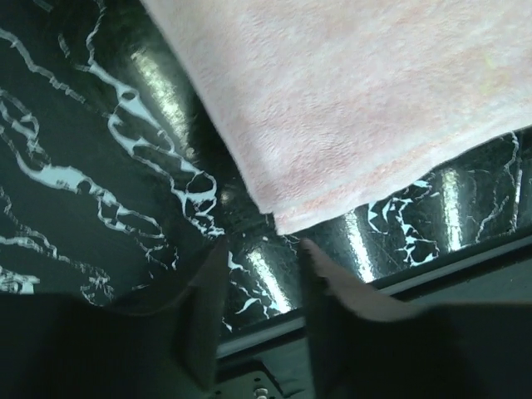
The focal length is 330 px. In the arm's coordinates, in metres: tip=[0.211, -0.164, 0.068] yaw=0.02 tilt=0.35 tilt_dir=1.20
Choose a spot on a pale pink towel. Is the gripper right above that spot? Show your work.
Pale pink towel: at (374, 100)
Spot straight below the gripper: (254, 199)
Error right in the image: about 0.060 m
Error up in the image: about 0.056 m
Image right, in the arm's axes = (cos(yaw), sin(yaw)) = (cos(0.02), sin(0.02)) = (1.000, 0.020)
Image up, in the arm's axes = (-sin(yaw), cos(yaw)) = (-0.020, 1.000)
Move = error right * image right + error up * image up = 0.060 * (1.000, 0.020) + 0.056 * (-0.020, 1.000) = (0.059, 0.057) m
Target = tip + move = (0.211, -0.164) + (0.059, 0.057) = (0.270, -0.107) m
Length of the move = sqrt(0.059^2 + 0.057^2) = 0.082 m
Lined up (within 0.02 m)? 0.082 >= 0.02, so no
